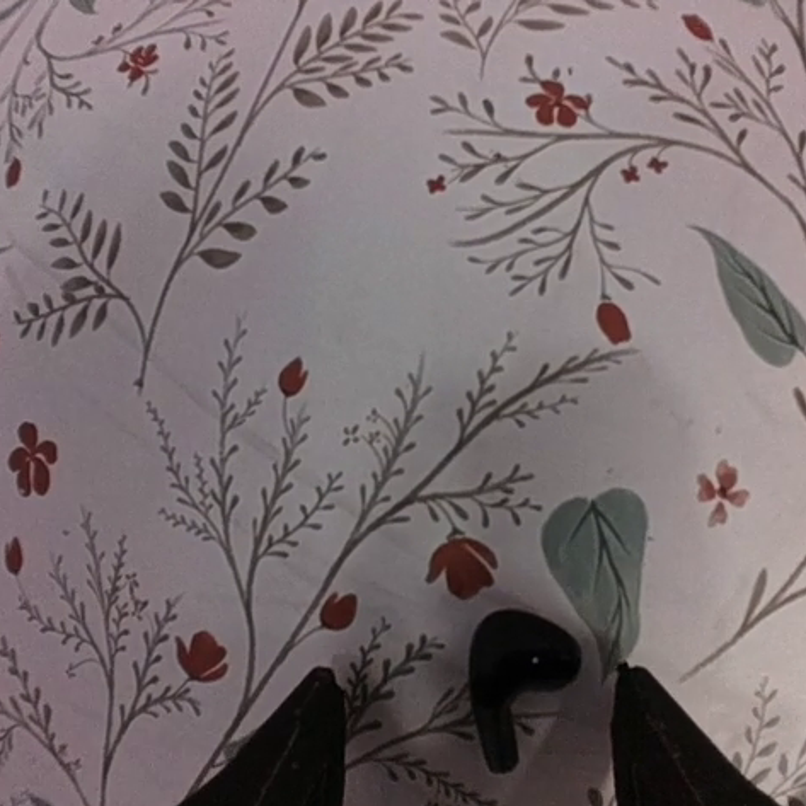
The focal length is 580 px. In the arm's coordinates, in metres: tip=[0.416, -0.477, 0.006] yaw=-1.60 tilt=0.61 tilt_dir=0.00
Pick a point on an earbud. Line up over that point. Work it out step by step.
Earbud: at (522, 651)
Where the gripper would land: (479, 695)
Gap right in the picture ≈ 0.007 m
Gap up in the picture ≈ 0.009 m
Picture right, in the arm's axes = (cos(yaw), sin(yaw)) = (cos(-1.60), sin(-1.60)) = (-0.029, -1.000)
Picture up, in the arm's axes = (-sin(yaw), cos(yaw)) = (1.000, -0.029)
Move = gap right × picture right + gap up × picture up = 0.007 × (-0.029, -1.000) + 0.009 × (1.000, -0.029) = (0.009, -0.007) m
Target = tip + move = (0.416, -0.477) + (0.009, -0.007) = (0.425, -0.484) m
Distance to move = √(0.009² + (-0.007)²) = 0.011 m
Lined up to begin with (within 0.02 m)? 0.011 < 0.02, so yes
